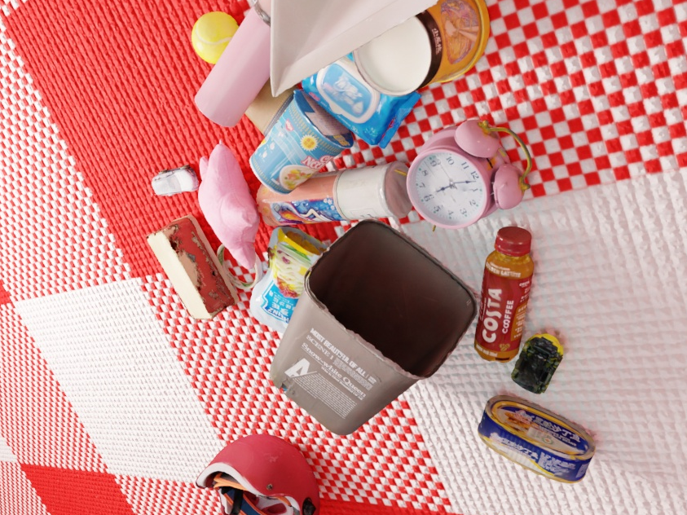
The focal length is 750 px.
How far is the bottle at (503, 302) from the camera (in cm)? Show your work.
Opposite edges: (514, 226), (496, 361)
Physical size ≈ 16.7 cm
Apparent size = √((514 − 496)² + (361 − 226)²) = 136 px
Distance from the camera = focal length × physical size ÷ apparent size = 750 × 16.7 ÷ 136 = 92.1 cm
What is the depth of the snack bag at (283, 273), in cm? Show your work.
Opposite edges: (304, 232), (258, 321)
Physical size ≈ 15.1 cm
Apparent size = √((304 − 258)² + (321 − 232)²) = 100 px
Distance from the camera = focal length × physical size ÷ apparent size = 750 × 15.1 ÷ 100 = 113.2 cm
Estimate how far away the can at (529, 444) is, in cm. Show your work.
Opposite edges: (482, 414), (589, 464)
Physical size ≈ 15.6 cm
Apparent size = √((589 − 482)² + (464 − 414)²) = 118 px
Distance from the camera = focal length × physical size ÷ apparent size = 750 × 15.6 ÷ 118 = 99.2 cm
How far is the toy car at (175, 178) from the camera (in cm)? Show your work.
Opposite edges: (152, 187), (196, 176)
Physical size ≈ 7.3 cm
Apparent size = √((196 − 152)² + (187 − 176)²) = 45 px
Distance from the camera = focal length × physical size ÷ apparent size = 750 × 7.3 ÷ 45 = 121.7 cm
